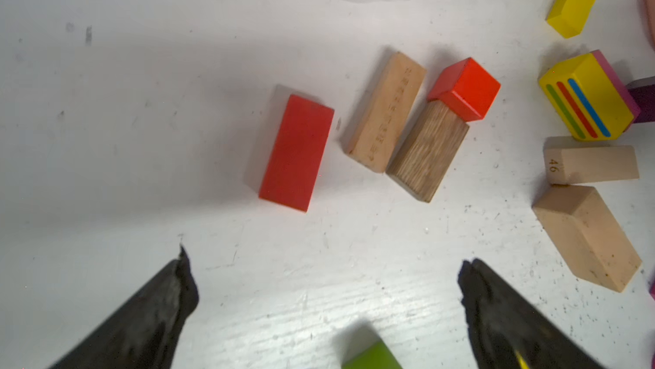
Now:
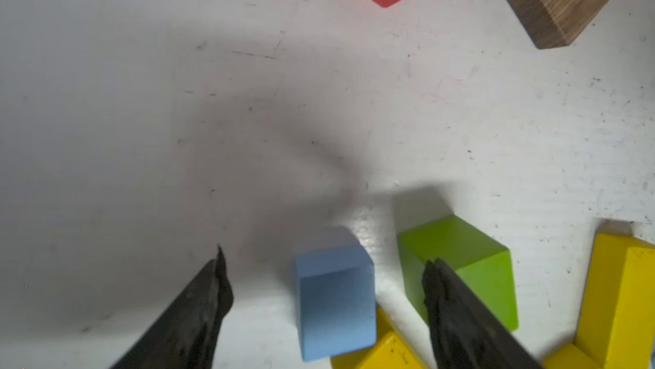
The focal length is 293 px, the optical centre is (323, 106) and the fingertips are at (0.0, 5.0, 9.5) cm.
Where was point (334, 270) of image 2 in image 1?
out of view
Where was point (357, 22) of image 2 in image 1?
[284, 223]
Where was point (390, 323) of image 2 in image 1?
out of view
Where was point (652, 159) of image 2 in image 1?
[531, 251]
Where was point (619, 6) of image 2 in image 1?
[471, 150]
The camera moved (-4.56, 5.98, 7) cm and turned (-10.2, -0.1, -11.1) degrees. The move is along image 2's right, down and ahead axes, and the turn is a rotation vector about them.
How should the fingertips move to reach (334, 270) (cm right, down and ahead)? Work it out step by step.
In image 1: out of view, so can't triangulate
Depth by eye ≈ 10.6 cm
Right of the camera ≈ 0.4 cm
Down from the camera ≈ 5.5 cm
From the fingertips = (right, down, depth) - fingertips = (0.4, 5.5, 10.6) - (0.0, 5.0, 9.5) = (0.4, 0.5, 1.1) cm
Between the fingers? maybe
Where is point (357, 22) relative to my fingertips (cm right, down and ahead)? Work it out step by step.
In image 1: (284, 223)
Lens distortion: small, but non-square pixels can throw off triangulation
Depth by eye ≈ 11.7 cm
Right of the camera ≈ 1.4 cm
Down from the camera ≈ -3.1 cm
From the fingertips = (right, down, depth) - fingertips = (1.4, -3.1, 11.7) - (0.0, 5.0, 9.5) = (1.4, -8.1, 2.2) cm
Between the fingers? no
